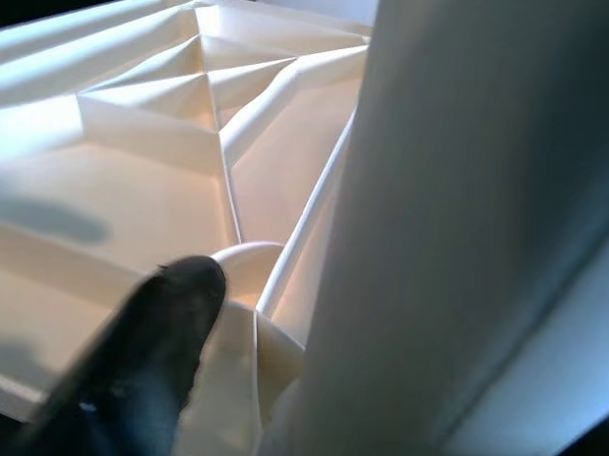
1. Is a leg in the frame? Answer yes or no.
yes
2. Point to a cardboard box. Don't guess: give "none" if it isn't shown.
none
